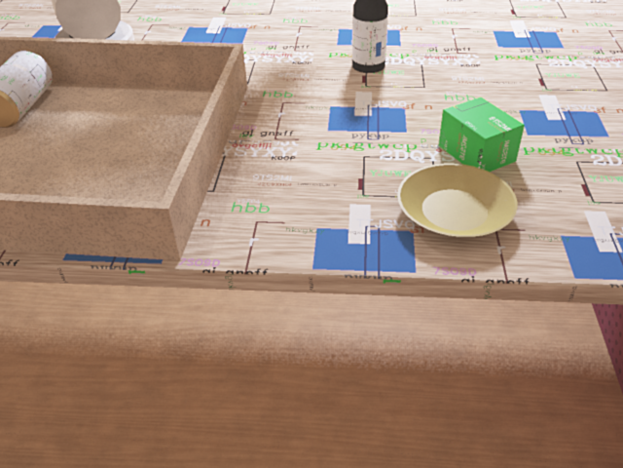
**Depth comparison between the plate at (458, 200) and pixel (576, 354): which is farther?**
pixel (576, 354)

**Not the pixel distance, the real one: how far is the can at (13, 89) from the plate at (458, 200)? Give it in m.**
0.643m

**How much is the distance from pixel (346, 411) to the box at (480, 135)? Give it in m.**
0.848m

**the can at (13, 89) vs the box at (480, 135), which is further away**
the can

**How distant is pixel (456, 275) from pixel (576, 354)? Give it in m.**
1.017m

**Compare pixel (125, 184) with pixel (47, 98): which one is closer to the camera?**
pixel (125, 184)

